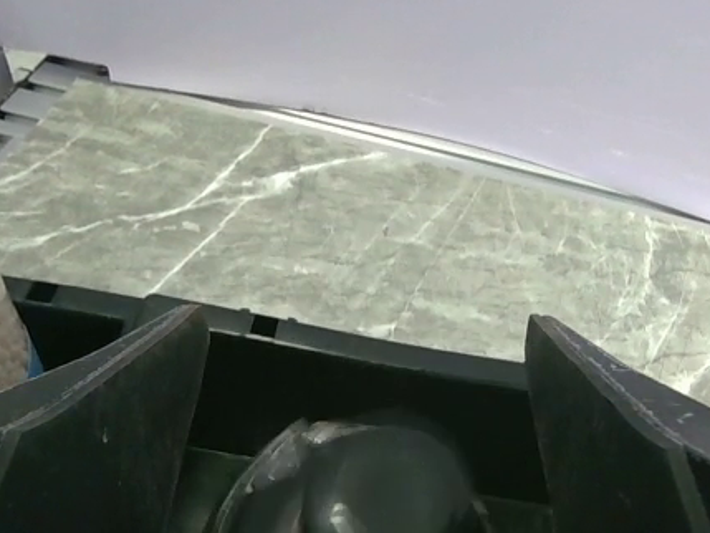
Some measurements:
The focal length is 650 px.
- How far away from the viewer does the spot at pixel <245, 403> sit?
- 211 mm
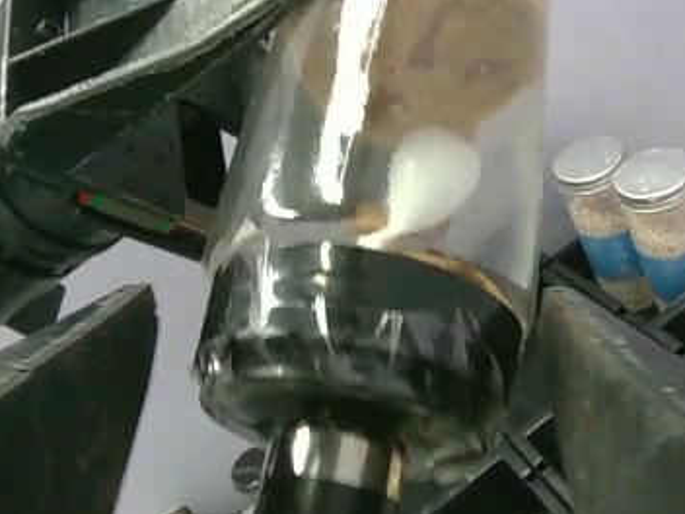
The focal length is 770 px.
- How far away from the viewer does the spot at pixel <396, 74> sit?
- 140 mm
